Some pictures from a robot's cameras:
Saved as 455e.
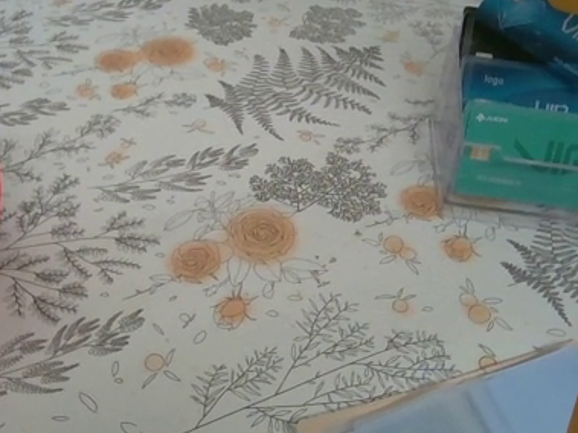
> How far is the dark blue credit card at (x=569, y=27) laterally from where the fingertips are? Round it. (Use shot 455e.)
right by 17cm
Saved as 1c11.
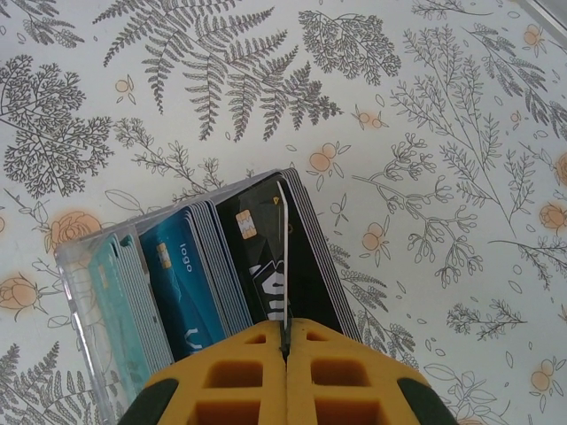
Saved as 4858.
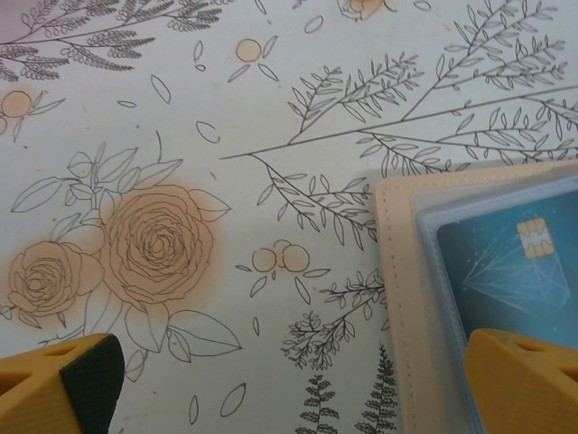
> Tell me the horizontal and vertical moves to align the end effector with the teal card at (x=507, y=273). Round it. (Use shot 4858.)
right by 7cm and up by 1cm
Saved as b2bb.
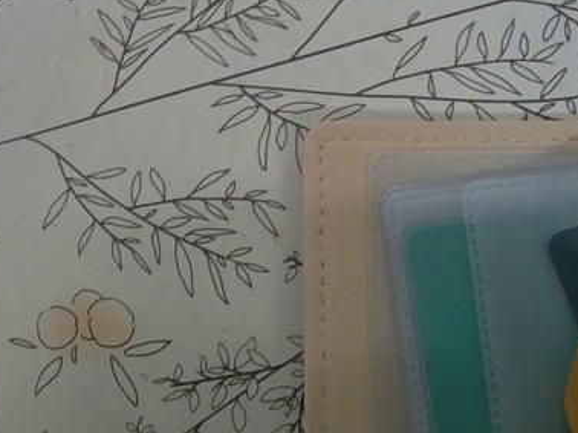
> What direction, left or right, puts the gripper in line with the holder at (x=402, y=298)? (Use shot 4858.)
right
